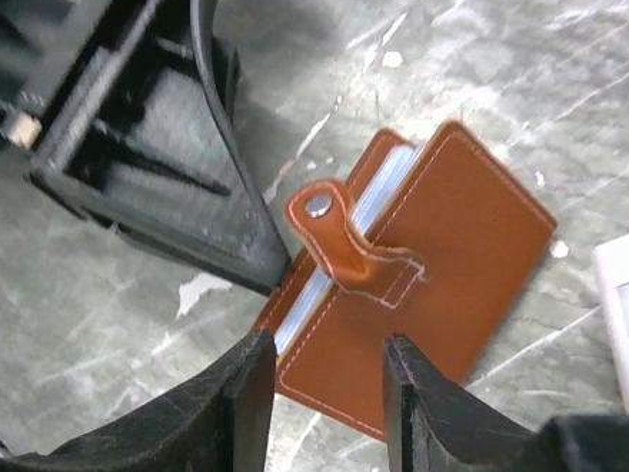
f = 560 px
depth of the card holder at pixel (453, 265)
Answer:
0.197 meters.
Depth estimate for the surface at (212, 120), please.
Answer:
0.196 meters.
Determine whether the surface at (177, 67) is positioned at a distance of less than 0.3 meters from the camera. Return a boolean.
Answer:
True
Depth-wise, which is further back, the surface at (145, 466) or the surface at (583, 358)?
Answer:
The surface at (583, 358).
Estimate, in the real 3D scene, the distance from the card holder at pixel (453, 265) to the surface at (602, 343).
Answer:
0.067 meters.
